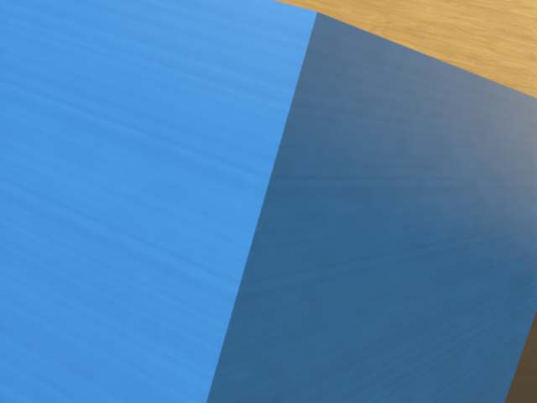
Looking at this photo, what's the depth of the point at (21, 222)?
Answer:
6.5 in
How far does the camera sit from the point at (451, 217)?
Answer:
9.3 in
Is the point at (138, 309) at less than 4 in from the camera?
Answer:
no
Compute the depth of the point at (122, 376) in camera coordinates.
Answer:
6.1 in
From this vantage point, how far off is the point at (250, 316)?
Answer:
5.9 in
Range to the point at (533, 337)?
Answer:
35.6 in
Kindly provide the distance between the point at (414, 392) and the point at (250, 316).
Answer:
5.1 in
how far apart the point at (533, 337) and the point at (21, 222)
Answer:
32.2 in
